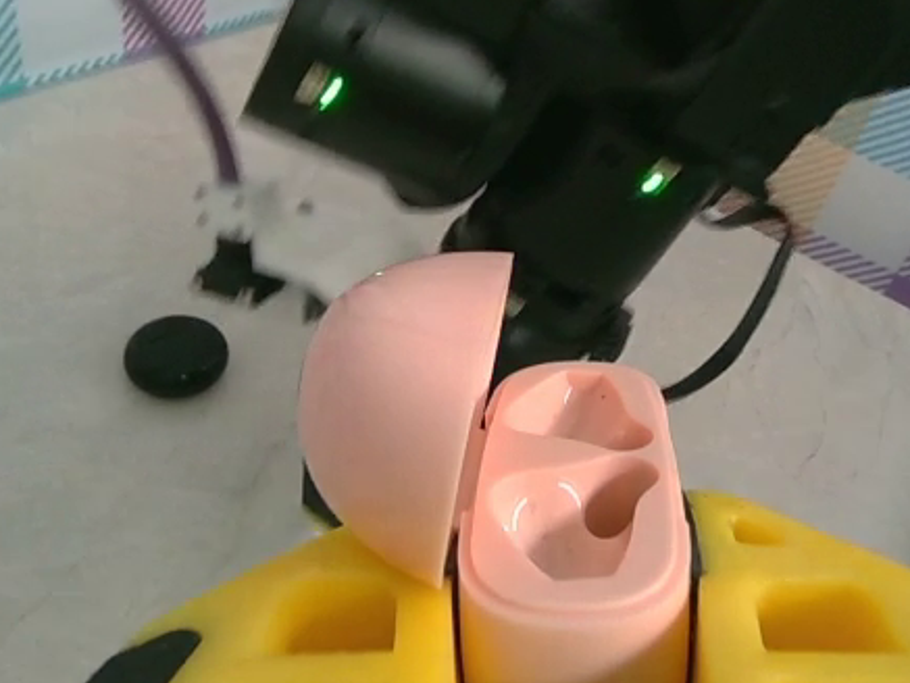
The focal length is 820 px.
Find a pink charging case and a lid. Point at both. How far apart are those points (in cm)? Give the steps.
Pink charging case: pixel (554, 490), depth ≈ 7.4 cm
Lid: pixel (398, 367), depth ≈ 6.6 cm
Difference across the image ≈ 1.8 cm
Depth difference = 7.4 - 6.6 = 0.8 cm
Total distance = √(difference across the image² + depth difference²) = √(1.8² + 0.8²) = 2.0 cm
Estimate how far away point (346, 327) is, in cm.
7.0
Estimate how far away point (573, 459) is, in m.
0.077
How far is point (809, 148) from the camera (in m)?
0.750
